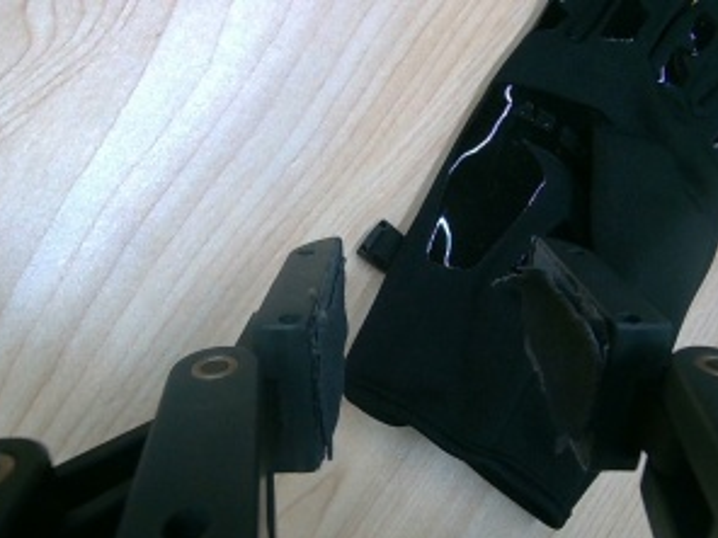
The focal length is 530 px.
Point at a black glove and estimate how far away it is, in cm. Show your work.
Position in the image: (610, 151)
Edge pixels: (450, 157), (691, 292)
Size in pixels = √((691 − 450)² + (292 − 157)²) = 276 px
Real size ≈ 8.9 cm
Distance = focal length × real size ÷ size in pixels = 530 × 8.9 ÷ 276 = 17.1 cm
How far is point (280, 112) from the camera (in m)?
0.167
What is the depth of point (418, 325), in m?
0.154
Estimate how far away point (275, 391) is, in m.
0.081
